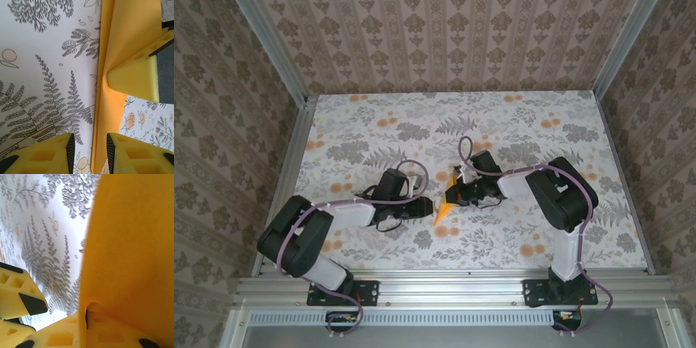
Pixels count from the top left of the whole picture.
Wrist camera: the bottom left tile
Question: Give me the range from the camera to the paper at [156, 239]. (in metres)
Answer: It's about 0.061 m away.

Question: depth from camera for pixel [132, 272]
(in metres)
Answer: Approximately 0.072 m.

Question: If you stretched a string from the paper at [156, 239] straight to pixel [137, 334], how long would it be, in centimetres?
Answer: Around 3.7 cm.

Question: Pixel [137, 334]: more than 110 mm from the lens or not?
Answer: No

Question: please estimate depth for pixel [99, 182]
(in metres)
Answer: It's roughly 0.075 m from the lens.

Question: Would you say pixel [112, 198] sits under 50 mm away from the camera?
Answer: No

